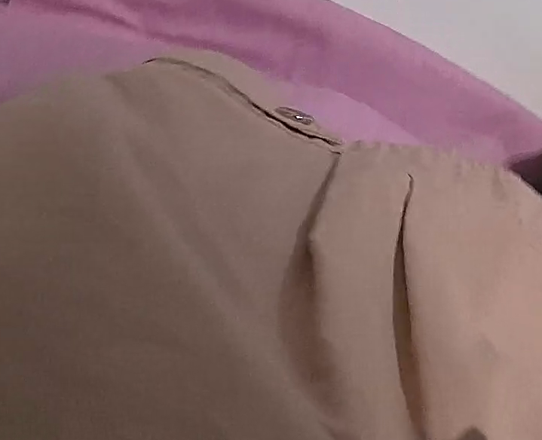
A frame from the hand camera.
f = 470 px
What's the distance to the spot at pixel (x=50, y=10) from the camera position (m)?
0.305 m
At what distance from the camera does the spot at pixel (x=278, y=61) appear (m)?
0.328 m
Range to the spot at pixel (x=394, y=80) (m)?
0.332 m
